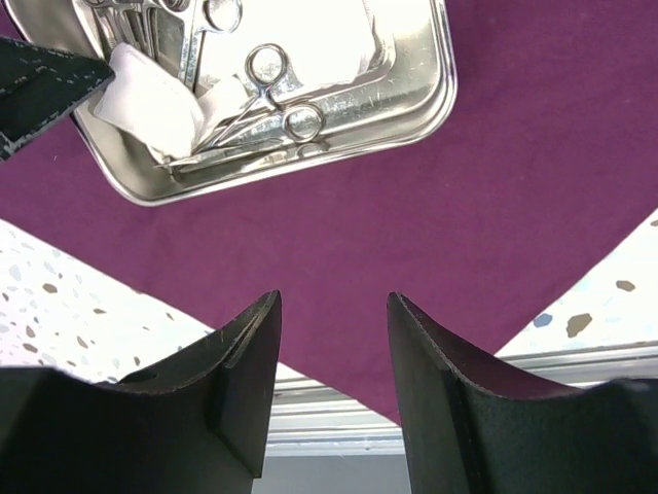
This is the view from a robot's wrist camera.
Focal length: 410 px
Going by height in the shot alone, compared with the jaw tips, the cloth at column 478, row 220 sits higher.
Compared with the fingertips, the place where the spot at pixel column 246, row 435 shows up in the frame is lower.
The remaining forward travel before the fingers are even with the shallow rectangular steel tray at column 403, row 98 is 151 millimeters.
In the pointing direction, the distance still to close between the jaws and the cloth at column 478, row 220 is 115 millimeters.
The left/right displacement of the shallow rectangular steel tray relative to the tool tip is 42 millimeters right.
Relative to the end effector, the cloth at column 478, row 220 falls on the right.
